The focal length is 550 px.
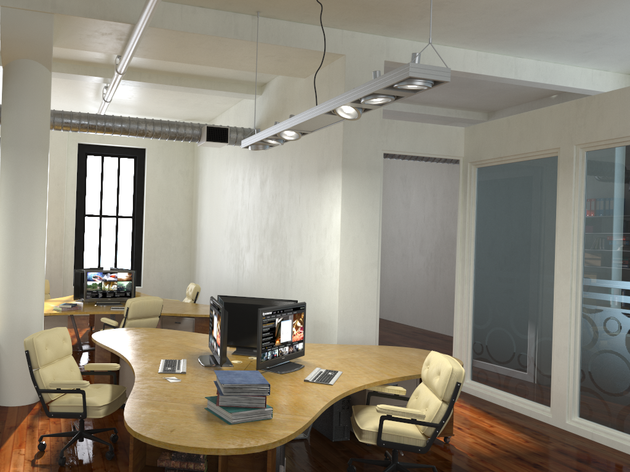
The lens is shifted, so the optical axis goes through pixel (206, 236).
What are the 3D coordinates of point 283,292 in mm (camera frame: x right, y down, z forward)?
(1147, 844, 8095)

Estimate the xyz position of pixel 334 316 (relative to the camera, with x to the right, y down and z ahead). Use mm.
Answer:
(1573, 986, 6652)

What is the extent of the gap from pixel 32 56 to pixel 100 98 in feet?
15.0

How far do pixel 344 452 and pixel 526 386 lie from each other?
9.07ft

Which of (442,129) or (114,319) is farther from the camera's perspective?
(114,319)

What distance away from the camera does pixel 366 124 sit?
6698 millimetres

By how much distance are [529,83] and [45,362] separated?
23.8ft

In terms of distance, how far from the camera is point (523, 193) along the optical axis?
630 centimetres

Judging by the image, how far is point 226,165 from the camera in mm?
10864

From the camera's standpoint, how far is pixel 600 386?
5.37 metres

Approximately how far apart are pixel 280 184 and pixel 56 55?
3797 mm

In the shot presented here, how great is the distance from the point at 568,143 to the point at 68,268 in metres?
9.79

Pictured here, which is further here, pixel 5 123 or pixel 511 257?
pixel 511 257

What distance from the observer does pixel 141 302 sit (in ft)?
24.3

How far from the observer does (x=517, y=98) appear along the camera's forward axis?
940 cm

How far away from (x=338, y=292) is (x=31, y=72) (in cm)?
431

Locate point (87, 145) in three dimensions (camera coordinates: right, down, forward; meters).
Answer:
(-2.77, -2.10, 12.70)

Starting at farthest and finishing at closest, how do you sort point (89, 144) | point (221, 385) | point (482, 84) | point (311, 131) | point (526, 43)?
1. point (89, 144)
2. point (482, 84)
3. point (526, 43)
4. point (311, 131)
5. point (221, 385)

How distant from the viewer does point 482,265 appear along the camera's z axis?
685 centimetres

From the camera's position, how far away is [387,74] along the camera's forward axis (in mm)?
3526

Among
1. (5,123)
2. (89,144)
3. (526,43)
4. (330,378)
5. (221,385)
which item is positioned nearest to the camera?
(221,385)

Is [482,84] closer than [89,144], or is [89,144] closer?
[482,84]

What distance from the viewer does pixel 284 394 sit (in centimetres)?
398
